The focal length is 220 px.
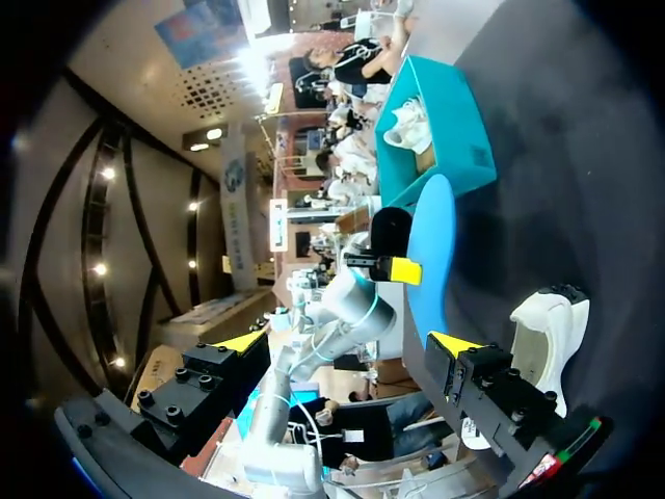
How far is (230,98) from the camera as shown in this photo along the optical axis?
4.11m

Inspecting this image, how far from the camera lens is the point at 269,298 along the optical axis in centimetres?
704.7

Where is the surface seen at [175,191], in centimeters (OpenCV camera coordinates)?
(-511.8, -189.2, 479.3)

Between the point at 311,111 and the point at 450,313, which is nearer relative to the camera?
the point at 450,313

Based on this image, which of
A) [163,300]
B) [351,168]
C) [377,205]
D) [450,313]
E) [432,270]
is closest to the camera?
[432,270]

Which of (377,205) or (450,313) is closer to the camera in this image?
(450,313)

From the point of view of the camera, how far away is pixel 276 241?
6820mm

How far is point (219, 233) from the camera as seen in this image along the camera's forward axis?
6.70 meters

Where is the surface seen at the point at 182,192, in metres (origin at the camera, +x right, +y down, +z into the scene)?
(-5.059, -1.921, 5.092)

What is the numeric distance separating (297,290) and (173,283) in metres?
5.57

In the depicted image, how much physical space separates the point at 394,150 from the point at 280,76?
19.170 ft

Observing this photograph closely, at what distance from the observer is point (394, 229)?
1.045ft

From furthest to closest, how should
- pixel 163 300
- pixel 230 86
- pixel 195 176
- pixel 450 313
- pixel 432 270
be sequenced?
pixel 195 176
pixel 163 300
pixel 230 86
pixel 450 313
pixel 432 270

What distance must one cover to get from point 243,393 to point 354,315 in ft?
1.31

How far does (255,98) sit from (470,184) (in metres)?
6.43

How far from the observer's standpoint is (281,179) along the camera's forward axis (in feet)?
20.97

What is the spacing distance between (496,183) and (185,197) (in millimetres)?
7419

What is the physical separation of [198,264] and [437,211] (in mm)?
7568

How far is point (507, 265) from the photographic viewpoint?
32.2 centimetres

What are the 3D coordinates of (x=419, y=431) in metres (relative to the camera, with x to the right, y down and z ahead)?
(0.458, 1.127, 1.005)

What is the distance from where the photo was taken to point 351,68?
1.24 metres

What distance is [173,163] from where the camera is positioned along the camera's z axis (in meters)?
4.59

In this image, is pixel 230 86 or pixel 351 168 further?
pixel 230 86
